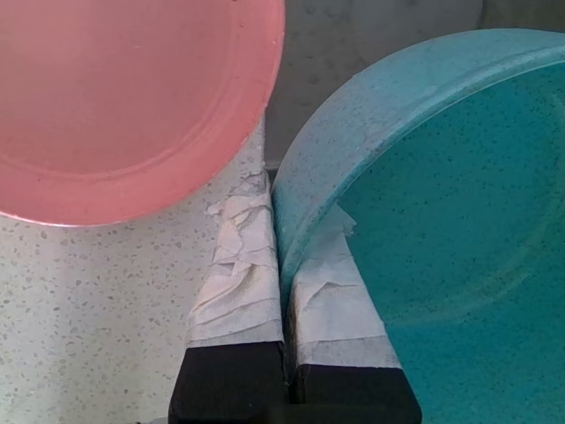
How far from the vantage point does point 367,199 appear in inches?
6.66

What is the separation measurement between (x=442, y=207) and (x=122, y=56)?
0.561 feet

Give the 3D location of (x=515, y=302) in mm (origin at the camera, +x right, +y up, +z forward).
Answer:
(92, -36, 193)

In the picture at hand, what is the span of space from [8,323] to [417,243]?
24.3 cm

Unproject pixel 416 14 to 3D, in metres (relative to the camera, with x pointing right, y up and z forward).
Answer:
(0.146, 0.218, 0.520)

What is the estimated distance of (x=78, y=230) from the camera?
0.850ft

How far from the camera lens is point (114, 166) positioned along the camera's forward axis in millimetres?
244

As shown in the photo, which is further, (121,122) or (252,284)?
(121,122)

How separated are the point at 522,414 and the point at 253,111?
6.89 inches

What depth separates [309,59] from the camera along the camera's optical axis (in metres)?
0.494

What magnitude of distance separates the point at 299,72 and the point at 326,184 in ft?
1.367

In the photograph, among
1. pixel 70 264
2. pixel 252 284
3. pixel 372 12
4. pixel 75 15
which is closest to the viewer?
pixel 252 284

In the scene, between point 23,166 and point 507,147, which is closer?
point 507,147

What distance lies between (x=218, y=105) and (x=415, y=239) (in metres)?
0.127

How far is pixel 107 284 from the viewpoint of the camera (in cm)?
27.8

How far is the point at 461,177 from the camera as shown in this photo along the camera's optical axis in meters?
0.173

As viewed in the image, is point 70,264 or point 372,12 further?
point 372,12

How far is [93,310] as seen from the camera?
11.04 inches

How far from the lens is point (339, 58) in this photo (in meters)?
0.507

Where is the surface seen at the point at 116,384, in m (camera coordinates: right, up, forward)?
(-0.115, -0.121, 0.305)

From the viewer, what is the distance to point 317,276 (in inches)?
4.02

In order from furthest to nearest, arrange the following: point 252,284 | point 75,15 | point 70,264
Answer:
point 70,264
point 75,15
point 252,284

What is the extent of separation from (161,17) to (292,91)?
28.4 centimetres
